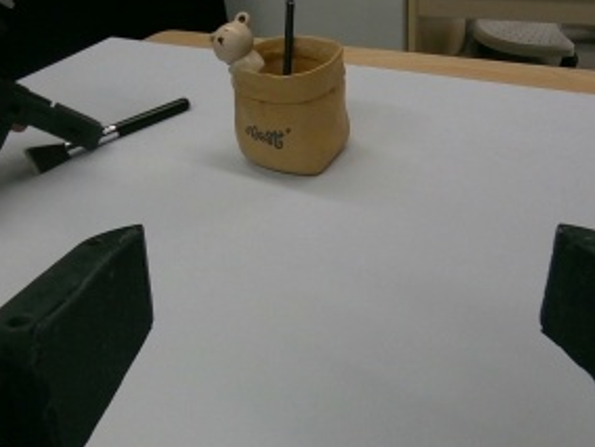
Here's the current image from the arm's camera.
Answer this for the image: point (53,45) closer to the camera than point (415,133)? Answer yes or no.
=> No.
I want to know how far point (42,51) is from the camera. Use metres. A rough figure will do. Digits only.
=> 1.20
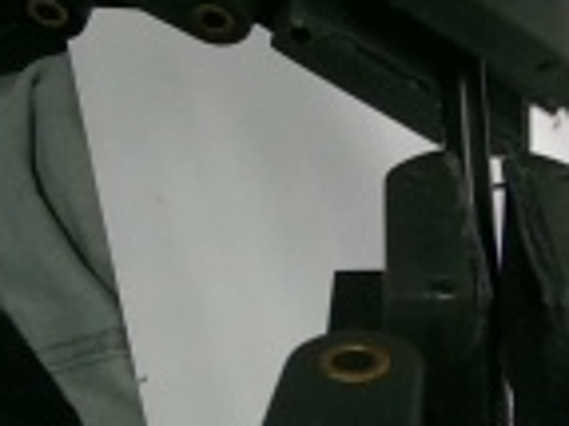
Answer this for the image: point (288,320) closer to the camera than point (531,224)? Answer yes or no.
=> No.
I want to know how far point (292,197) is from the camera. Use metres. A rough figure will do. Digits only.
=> 0.20
